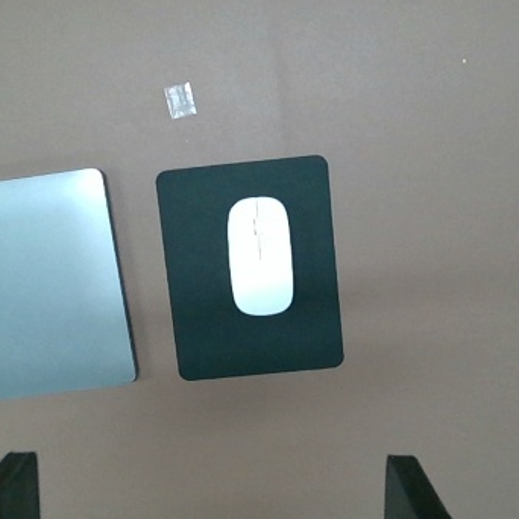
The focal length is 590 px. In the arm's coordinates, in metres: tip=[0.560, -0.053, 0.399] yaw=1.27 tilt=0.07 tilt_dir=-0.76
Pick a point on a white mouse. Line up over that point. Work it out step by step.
White mouse: at (261, 251)
Spot straight below the gripper: (253, 247)
Gap right in the image ≈ 0.008 m
Gap up in the image ≈ -0.004 m
Image right, in the arm's axes = (cos(yaw), sin(yaw)) = (cos(1.27), sin(1.27)) = (0.296, 0.955)
Image up, in the arm's axes = (-sin(yaw), cos(yaw)) = (-0.955, 0.296)
Move = gap right · image right + gap up · image up = 0.008 · (0.296, 0.955) + (-0.004) · (-0.955, 0.296) = (0.006, 0.006) m
Target = tip + move = (0.560, -0.053) + (0.006, 0.006) = (0.566, -0.047) m
Length of the move = √(0.006² + 0.006²) = 0.008 m
Already lined up (within 0.02 m)? 0.008 < 0.02, so yes
